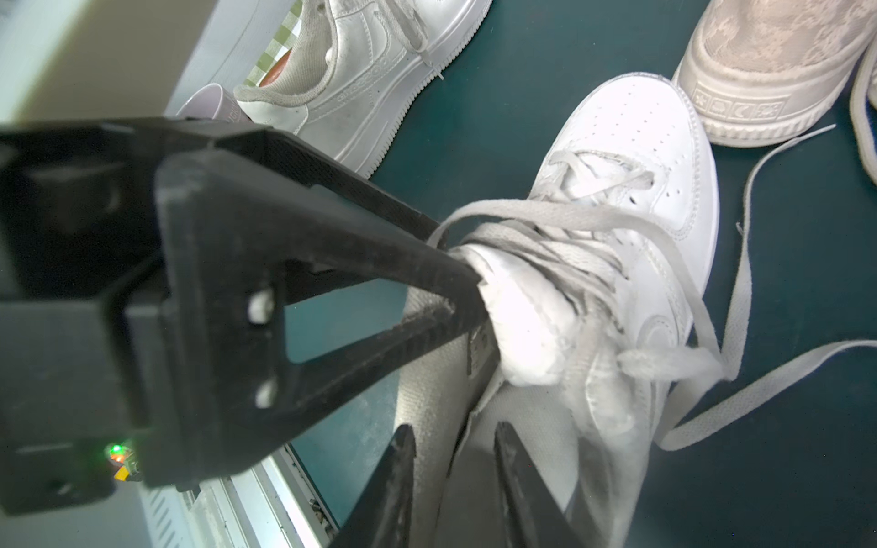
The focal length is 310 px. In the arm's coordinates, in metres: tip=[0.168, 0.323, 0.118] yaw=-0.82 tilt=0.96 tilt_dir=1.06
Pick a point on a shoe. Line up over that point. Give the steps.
Shoe: pixel (370, 50)
Spot straight below the gripper: (515, 436)
Gap right in the image ≈ -0.080 m
Gap up in the image ≈ 0.274 m
Image right, in the arm's axes = (cos(yaw), sin(yaw)) = (cos(-0.82), sin(-0.82)) = (0.682, -0.731)
Image up, in the arm's axes = (-sin(yaw), cos(yaw)) = (0.731, 0.682)
Move = gap right × image right + gap up × image up = -0.080 × (0.682, -0.731) + 0.274 × (0.731, 0.682) = (0.146, 0.245) m
Target = tip + move = (0.168, 0.323) + (0.146, 0.245) = (0.314, 0.568) m
Distance to move = √(0.146² + 0.245²) = 0.285 m
Lined up to begin with (within 0.02 m)? 0.285 ≥ 0.02, so no
